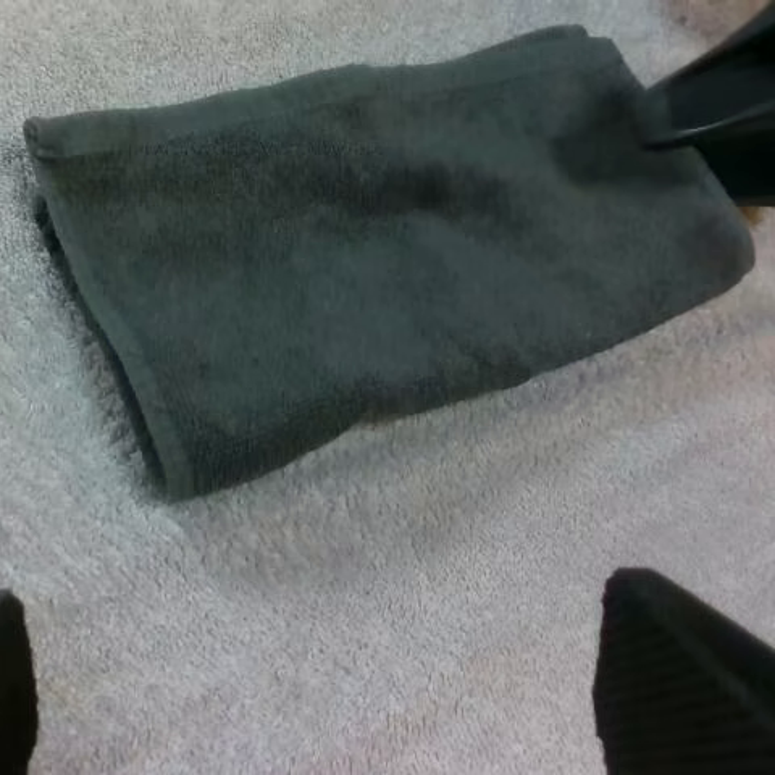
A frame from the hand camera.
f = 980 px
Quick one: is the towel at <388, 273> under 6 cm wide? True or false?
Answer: false
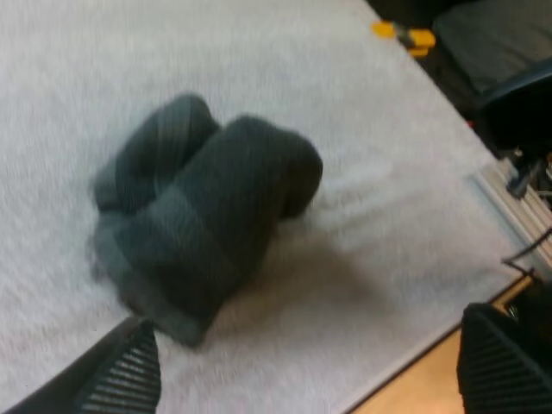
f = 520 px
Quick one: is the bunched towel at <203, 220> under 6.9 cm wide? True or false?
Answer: false
